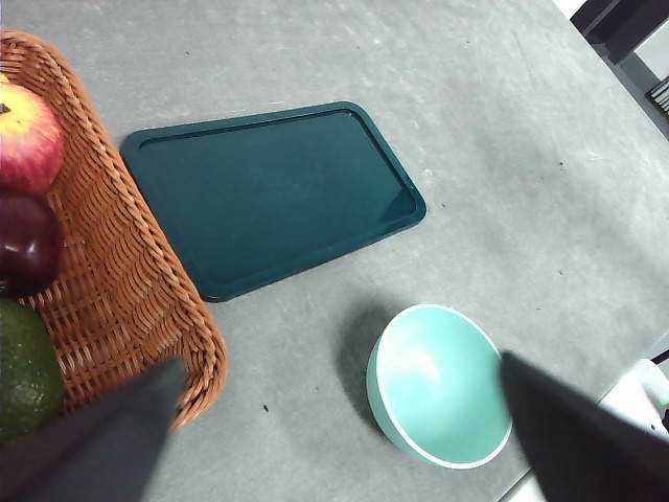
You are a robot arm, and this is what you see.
Scanning this photo from bottom to top, which do you reach first, the red apple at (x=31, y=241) or the avocado?
the avocado
In top-left-origin pixel coordinates, would checking whether the y of the red apple exceeds the y of the avocado return true?
no
